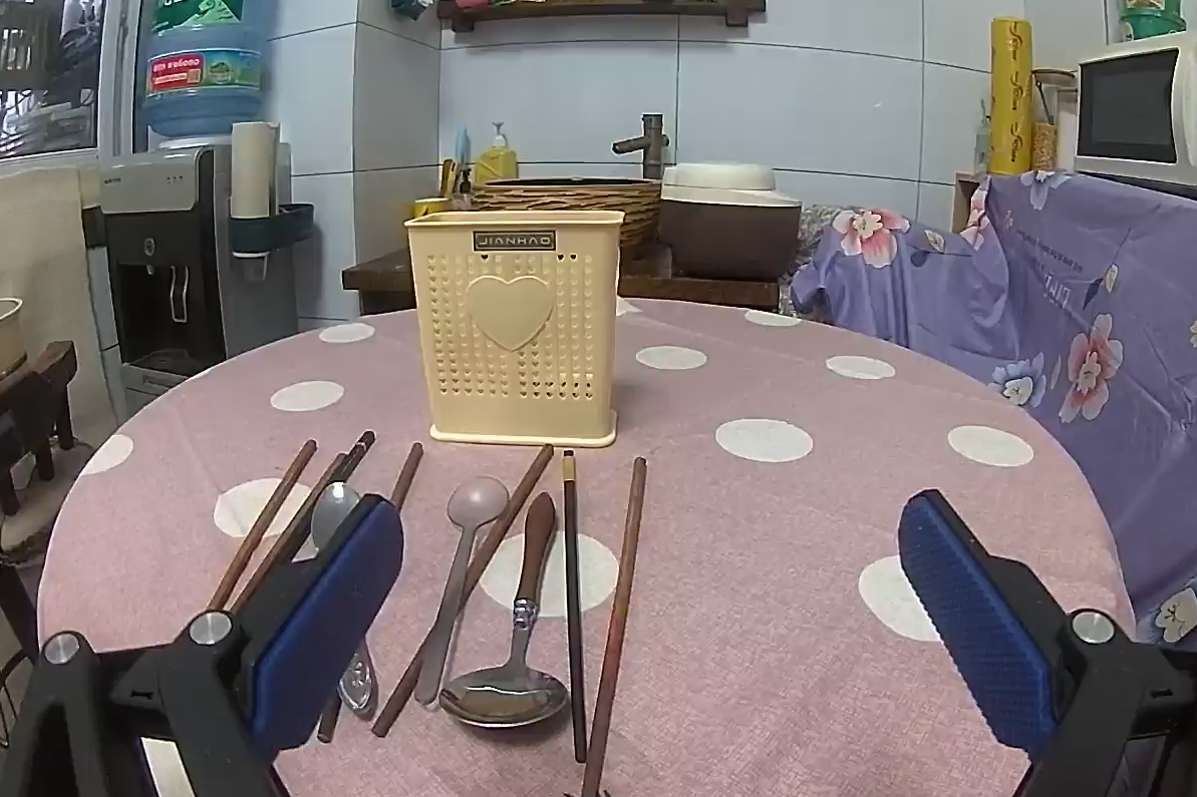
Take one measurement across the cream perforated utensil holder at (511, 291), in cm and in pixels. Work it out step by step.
Real size: about 13.2 cm
Edge pixels: (419, 327), (614, 329)
Size in the image = sqrt((614 - 419)^2 + (329 - 327)^2) = 195 px
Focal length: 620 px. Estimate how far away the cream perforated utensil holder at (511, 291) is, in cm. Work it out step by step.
Depth = focal length * real size / size in the image = 620 * 13.2 / 195 = 42.0 cm
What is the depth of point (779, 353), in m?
0.63
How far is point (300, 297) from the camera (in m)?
1.15
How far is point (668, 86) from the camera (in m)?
1.37
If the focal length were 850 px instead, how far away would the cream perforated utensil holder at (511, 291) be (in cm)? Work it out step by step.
Depth = focal length * real size / size in the image = 850 * 13.2 / 195 = 57.5 cm
